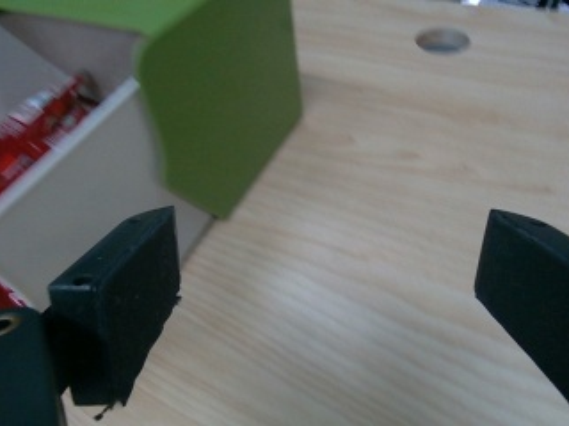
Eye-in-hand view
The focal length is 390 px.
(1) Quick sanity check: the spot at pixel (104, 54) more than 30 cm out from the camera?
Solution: Nope.
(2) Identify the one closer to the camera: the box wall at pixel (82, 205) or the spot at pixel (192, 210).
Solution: box wall at pixel (82, 205)
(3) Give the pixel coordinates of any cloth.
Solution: Not in view.
